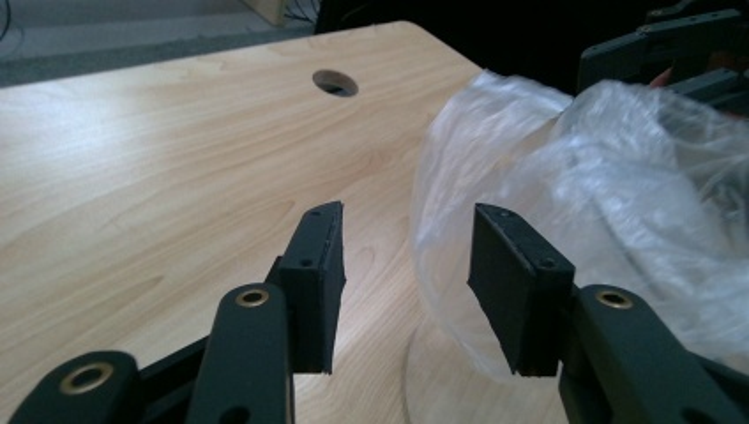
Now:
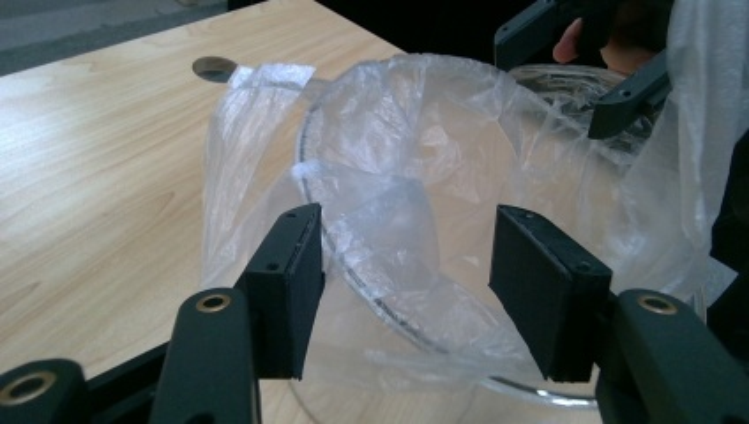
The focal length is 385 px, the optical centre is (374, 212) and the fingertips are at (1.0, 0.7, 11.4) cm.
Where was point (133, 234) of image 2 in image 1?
[253, 239]
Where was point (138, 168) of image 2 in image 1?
[260, 171]
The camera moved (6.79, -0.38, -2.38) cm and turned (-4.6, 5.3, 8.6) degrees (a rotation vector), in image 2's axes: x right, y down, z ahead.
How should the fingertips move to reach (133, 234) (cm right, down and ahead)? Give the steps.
In image 1: (253, 239)
Lens distortion: small
Corrected for the turn = (253, 239) rotated by (4.6, -5.3, -8.6) degrees = (217, 230)
Shift in x = 217 - 133 = 84 px
Pixels from centre = 217 - 374 = -157 px
Depth = (focal length · move right - pixels from centre · move ahead) / shift = (385 · 6.79 - (-157) · (-2.38)) / 84 = (2614.15 - 373.66) / 84 = 2240.49 / 84 = 26.7 cm
Right of the camera ≈ -16.9 cm
Down from the camera ≈ 1.5 cm
Offset = (right, down, depth) - fingertips = (-16.9, 1.5, 26.7) - (1.0, 0.7, 11.4) = (-17.9, 0.8, 15.3) cm
Between the fingers? no
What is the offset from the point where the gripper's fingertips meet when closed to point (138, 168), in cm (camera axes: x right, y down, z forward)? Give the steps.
In image 1: (260, 171)
Lens distortion: small
Corrected for the turn = (260, 171) rotated by (4.6, -5.3, -8.6) degrees = (211, 159)
Shift in x = 211 - 138 = 73 px
Pixels from centre = 211 - 374 = -163 px
Depth = (focal length · move right - pixels from centre · move ahead) / shift = (385 · 6.79 - (-163) · (-2.38)) / 73 = (2614.15 - 387.94) / 73 = 2226.21 / 73 = 30.5 cm
Right of the camera ≈ -18.9 cm
Down from the camera ≈ -3.5 cm
Offset = (right, down, depth) - fingertips = (-18.9, -3.5, 30.5) - (1.0, 0.7, 11.4) = (-19.9, -4.2, 19.1) cm
Between the fingers? no
